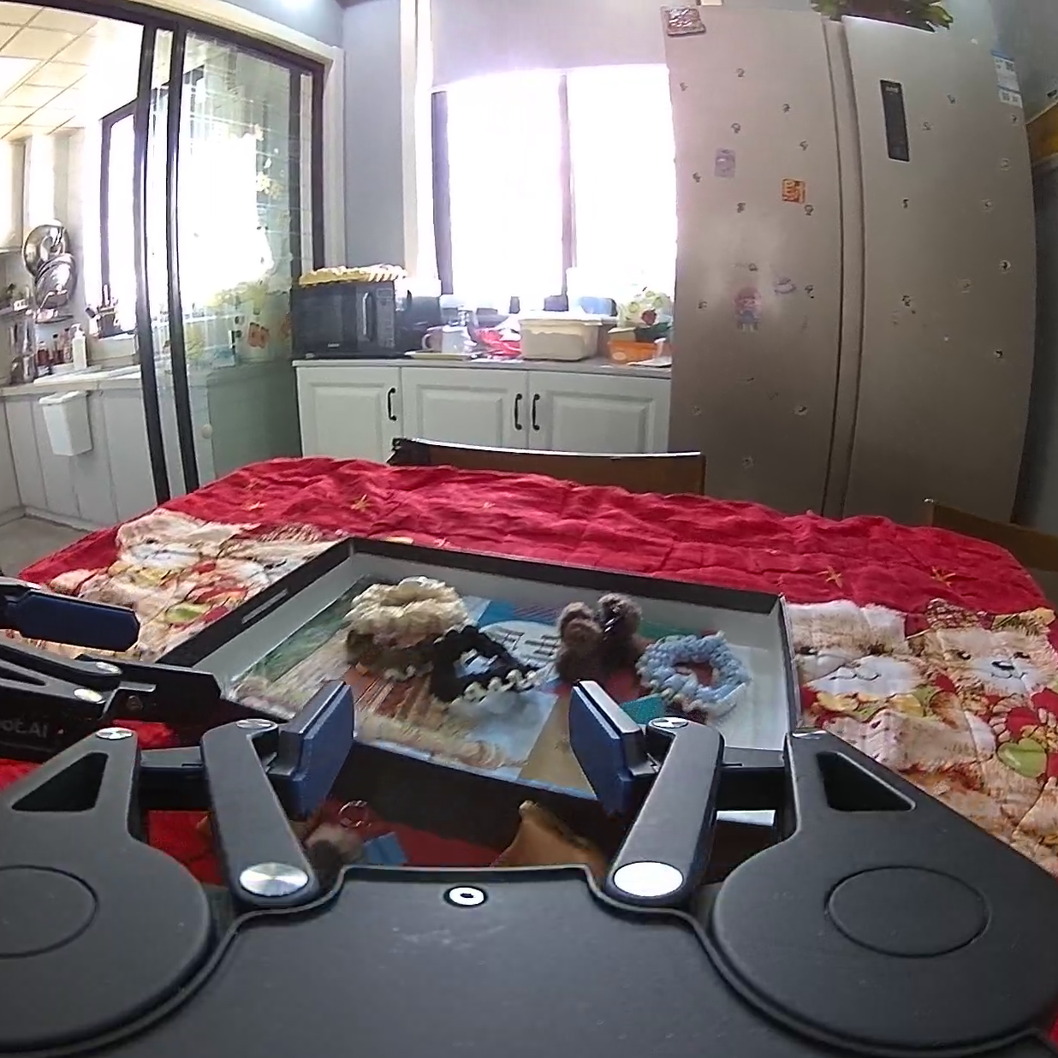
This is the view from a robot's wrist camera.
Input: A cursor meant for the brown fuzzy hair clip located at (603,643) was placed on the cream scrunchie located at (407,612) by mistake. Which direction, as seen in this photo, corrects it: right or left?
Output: right
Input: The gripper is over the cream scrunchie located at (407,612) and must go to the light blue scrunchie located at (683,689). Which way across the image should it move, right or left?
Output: right
